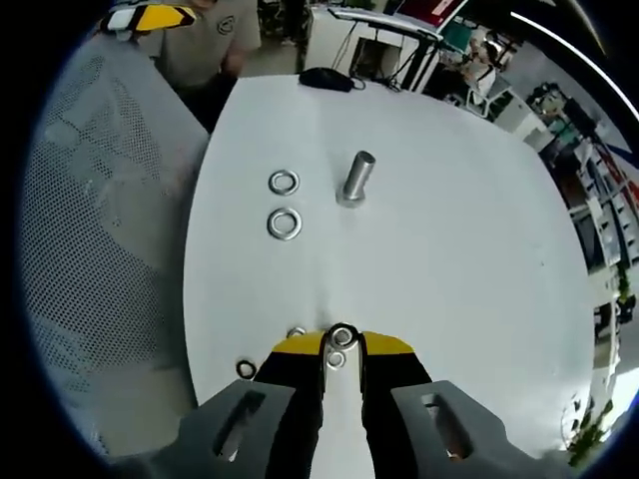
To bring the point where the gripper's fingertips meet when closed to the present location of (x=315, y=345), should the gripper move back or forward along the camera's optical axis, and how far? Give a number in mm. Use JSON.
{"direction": "back", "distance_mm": 39}

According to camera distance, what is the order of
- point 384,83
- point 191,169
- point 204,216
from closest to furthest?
point 204,216, point 191,169, point 384,83

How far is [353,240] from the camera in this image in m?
0.220

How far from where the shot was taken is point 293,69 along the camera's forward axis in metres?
1.767

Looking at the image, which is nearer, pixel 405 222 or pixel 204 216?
pixel 204 216

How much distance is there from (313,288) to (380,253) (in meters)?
0.081

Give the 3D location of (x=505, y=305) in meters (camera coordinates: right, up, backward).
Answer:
(0.255, -0.098, -0.225)

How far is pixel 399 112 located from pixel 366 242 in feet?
1.019

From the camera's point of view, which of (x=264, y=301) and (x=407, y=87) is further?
(x=407, y=87)

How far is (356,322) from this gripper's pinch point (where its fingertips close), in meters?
0.064

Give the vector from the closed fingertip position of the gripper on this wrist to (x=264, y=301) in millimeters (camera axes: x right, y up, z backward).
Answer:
(-75, -1, -52)

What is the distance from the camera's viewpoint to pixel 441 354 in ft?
0.609

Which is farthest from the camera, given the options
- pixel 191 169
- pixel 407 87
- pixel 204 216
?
pixel 407 87

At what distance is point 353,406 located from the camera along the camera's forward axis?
15.2cm

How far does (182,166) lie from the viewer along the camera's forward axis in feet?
0.696

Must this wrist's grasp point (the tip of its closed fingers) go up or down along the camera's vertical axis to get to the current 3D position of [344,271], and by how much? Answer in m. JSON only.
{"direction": "up", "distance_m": 0.024}

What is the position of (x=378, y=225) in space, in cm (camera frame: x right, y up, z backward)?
(5.0, 1.7, -23.4)

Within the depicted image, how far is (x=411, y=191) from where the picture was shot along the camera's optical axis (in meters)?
0.267

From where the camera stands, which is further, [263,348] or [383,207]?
[383,207]

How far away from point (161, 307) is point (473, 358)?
0.368 m

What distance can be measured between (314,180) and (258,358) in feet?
0.659

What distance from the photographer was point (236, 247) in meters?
0.194

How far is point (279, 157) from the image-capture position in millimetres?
250

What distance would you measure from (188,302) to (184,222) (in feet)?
0.374

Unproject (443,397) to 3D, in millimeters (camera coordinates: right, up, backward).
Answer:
(34, -49, -45)

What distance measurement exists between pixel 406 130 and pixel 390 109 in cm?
7.1

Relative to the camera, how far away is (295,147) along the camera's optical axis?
0.857 ft
